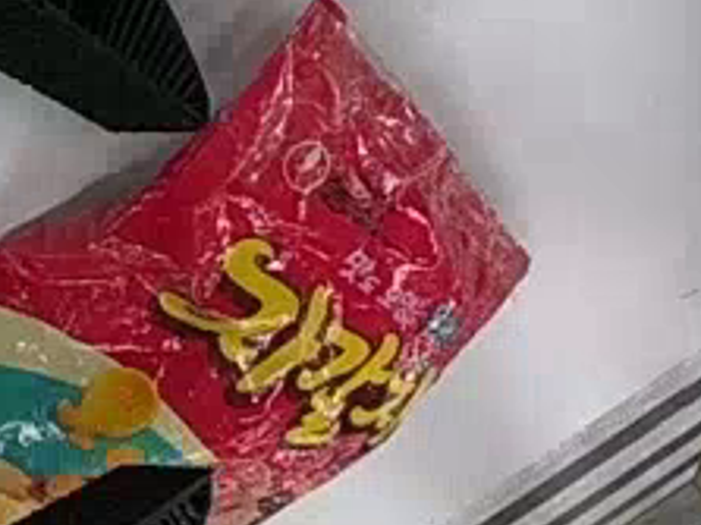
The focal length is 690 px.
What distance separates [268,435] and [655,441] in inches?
170.22

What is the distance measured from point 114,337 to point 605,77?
0.21 m

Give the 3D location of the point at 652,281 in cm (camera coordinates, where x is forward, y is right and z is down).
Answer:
(44.5, 20.8, 1.3)

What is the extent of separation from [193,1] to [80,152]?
2.20 inches

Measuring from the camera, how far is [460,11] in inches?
9.01

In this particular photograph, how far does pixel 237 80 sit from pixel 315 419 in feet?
0.39

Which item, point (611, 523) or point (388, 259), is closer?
point (388, 259)

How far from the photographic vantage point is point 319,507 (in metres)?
0.46

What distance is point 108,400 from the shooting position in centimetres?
22.5

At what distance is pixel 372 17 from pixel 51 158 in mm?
103

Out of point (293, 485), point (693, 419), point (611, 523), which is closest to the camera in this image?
point (293, 485)

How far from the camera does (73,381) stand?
0.22m

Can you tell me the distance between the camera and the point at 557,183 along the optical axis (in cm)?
31.9

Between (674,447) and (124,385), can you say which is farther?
(674,447)

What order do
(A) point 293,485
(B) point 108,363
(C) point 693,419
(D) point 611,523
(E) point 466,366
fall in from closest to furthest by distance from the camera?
(B) point 108,363, (A) point 293,485, (E) point 466,366, (C) point 693,419, (D) point 611,523

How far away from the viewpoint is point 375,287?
233 millimetres

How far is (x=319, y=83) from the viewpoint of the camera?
191mm

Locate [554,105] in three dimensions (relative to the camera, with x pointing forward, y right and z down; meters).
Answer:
(0.280, 0.086, -0.066)

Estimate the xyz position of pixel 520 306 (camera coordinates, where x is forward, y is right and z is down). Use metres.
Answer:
(0.387, 0.099, 0.026)

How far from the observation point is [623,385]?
1.846ft

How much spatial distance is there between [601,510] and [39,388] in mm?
5152

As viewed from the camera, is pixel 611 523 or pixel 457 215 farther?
pixel 611 523

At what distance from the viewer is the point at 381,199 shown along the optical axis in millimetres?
218
